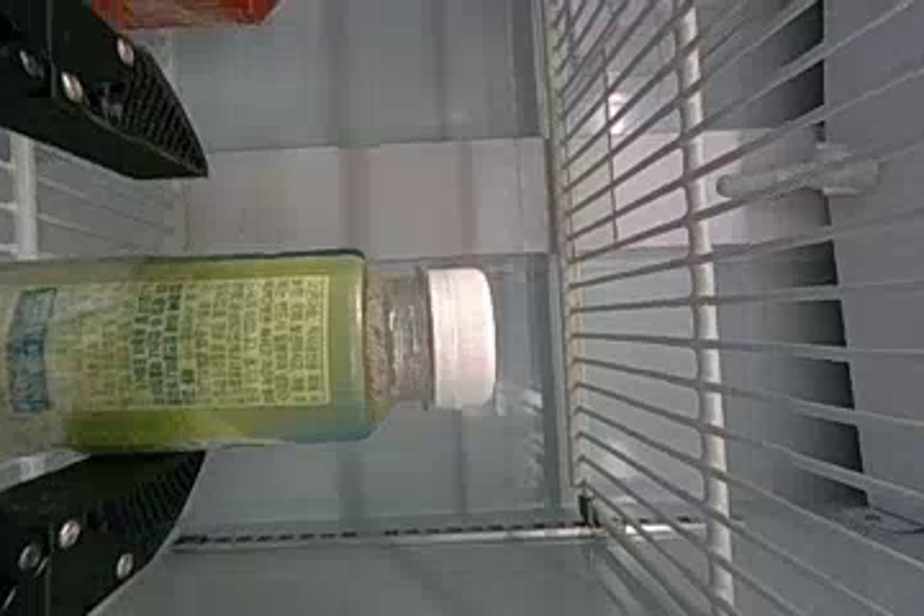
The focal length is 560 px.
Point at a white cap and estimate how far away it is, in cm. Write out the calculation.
Location: (460, 291)
Endpoints: (460, 271), (467, 407)
Apparent size = √((467 − 460)² + (407 − 271)²) = 136 px
Physical size ≈ 3.7 cm
Distance = focal length × physical size ÷ apparent size = 560 × 3.7 ÷ 136 = 15.2 cm
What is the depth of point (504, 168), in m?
0.403
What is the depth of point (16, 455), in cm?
15.2
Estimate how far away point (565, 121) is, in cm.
38.6
